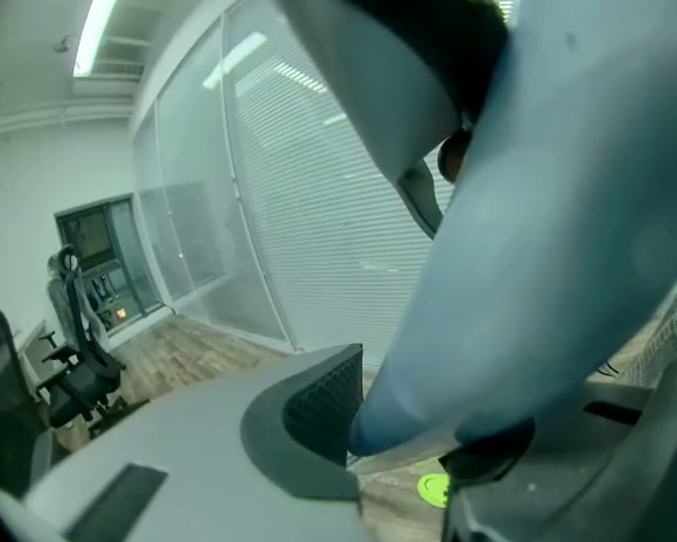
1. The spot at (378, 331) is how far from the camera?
Depth: 109.9 cm.
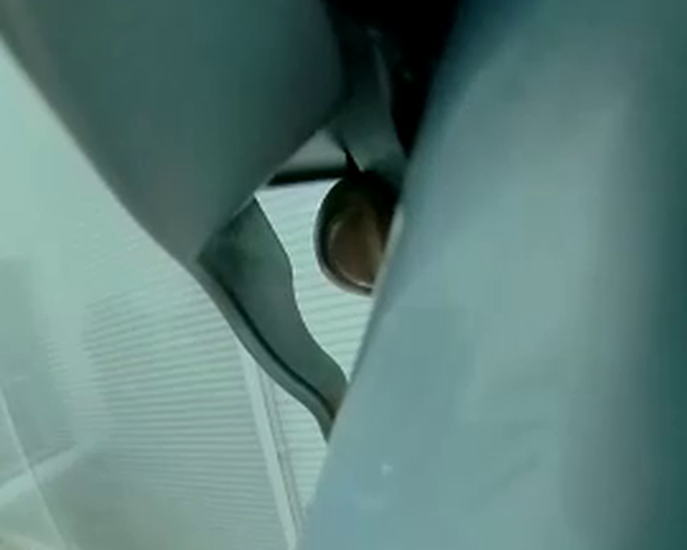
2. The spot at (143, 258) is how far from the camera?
Depth: 91.2 cm.
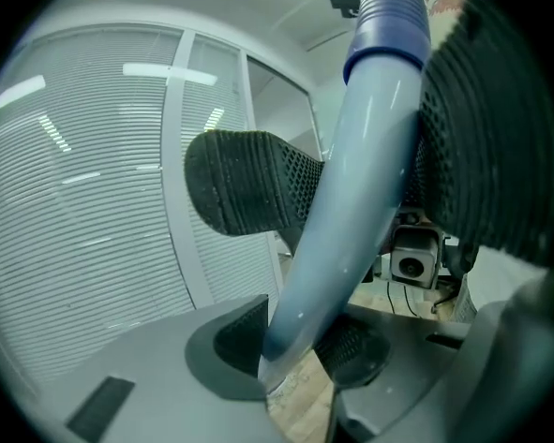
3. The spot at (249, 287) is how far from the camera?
Depth: 79.2 cm.
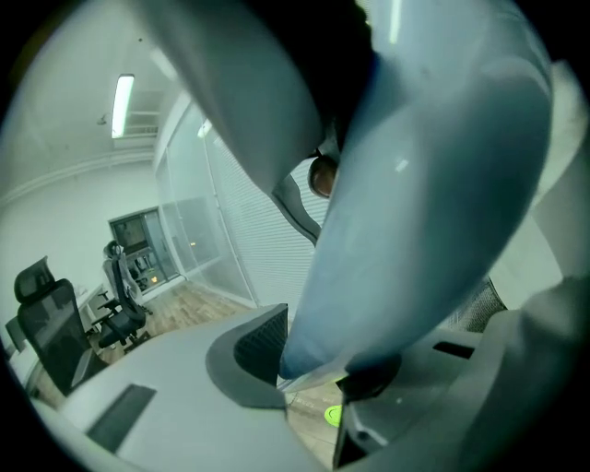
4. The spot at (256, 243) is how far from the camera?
Depth: 111.3 cm.
